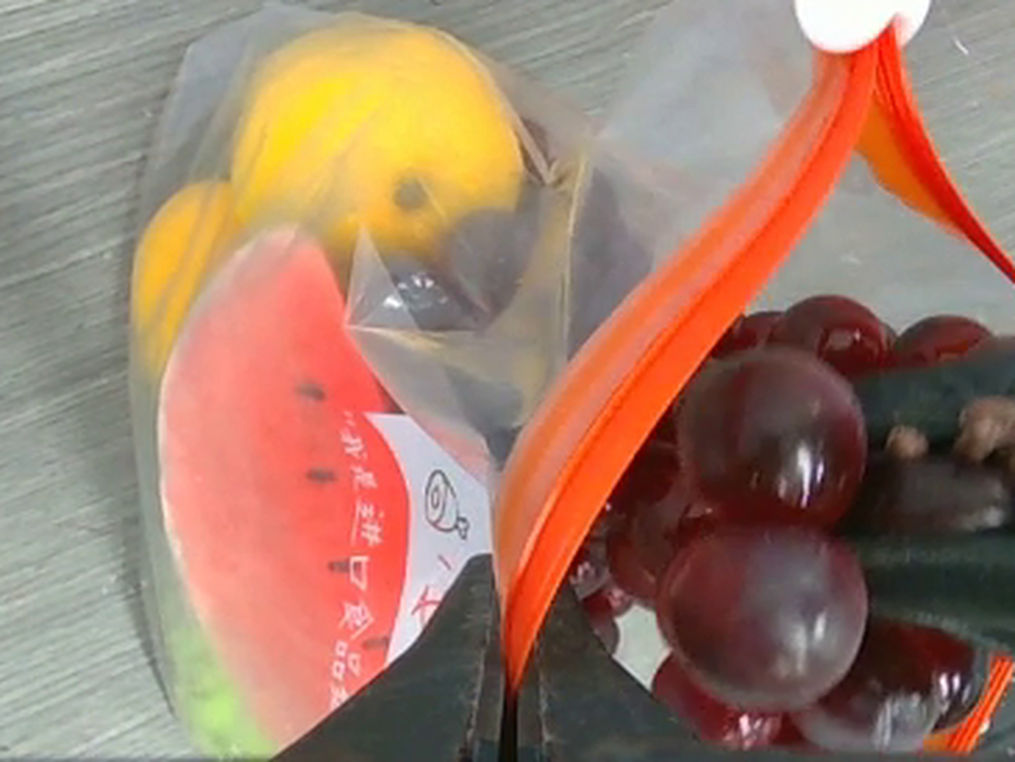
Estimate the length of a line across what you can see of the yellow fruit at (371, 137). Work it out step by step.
Actual size ≈ 6.4 cm
Edges: (235, 146), (510, 129)
Size in the image = sqrt((510 - 235)^2 + (146 - 129)^2) = 276 px
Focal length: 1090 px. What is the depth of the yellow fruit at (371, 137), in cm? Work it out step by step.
Distance from the camera = focal length * actual size / size in the image = 1090 * 6.4 / 276 = 25.3 cm
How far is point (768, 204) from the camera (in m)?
0.126
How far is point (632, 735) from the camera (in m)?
0.087
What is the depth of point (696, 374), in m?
0.126
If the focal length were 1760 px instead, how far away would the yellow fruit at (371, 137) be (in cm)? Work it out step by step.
Distance from the camera = focal length * actual size / size in the image = 1760 * 6.4 / 276 = 40.8 cm
